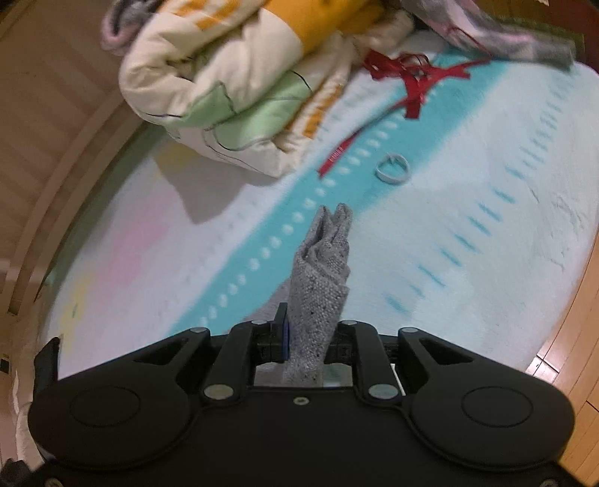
(1) Which is nearest the camera out of point (219,42) and point (362,332)? Answer in a sentence.
Solution: Weighing point (219,42) against point (362,332) for camera distance, the nearer is point (362,332).
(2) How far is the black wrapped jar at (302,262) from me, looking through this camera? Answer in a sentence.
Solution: I'd need a view that shows the black wrapped jar, and this one doesn't.
(3) Can you measure point (127,144) to the blanket at (486,232)? Answer in a sentence.
Solution: Going straight from point (127,144) to the blanket at (486,232) covers 127.0 centimeters.
